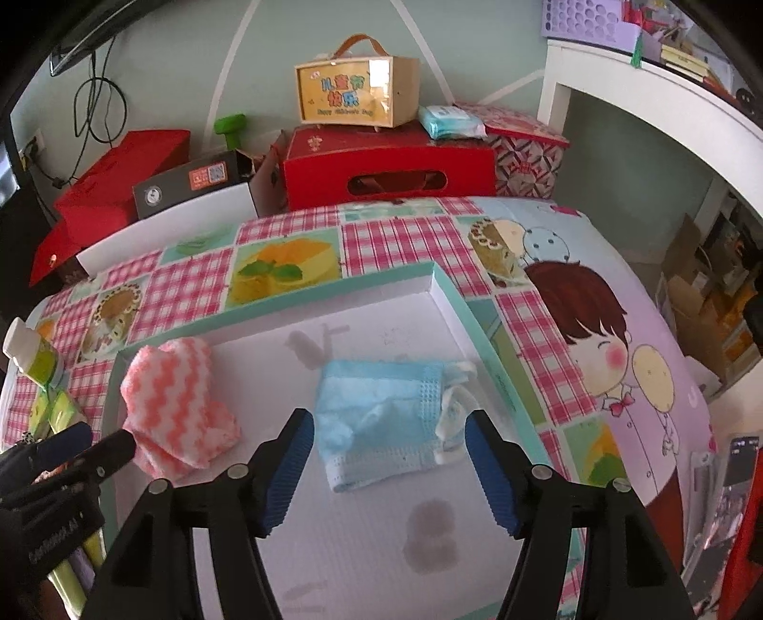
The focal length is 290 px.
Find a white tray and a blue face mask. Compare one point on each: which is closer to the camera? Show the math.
White tray: at (335, 560), depth ≈ 12.7 cm
Blue face mask: at (385, 418), depth ≈ 15.3 cm
Compare the depths: 12.7 < 15.3
Closer: white tray
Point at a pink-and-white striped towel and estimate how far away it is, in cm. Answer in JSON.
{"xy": [176, 422], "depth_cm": 12.5}
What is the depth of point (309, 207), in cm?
38.8
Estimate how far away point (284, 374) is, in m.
0.197
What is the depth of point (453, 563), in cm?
12.5
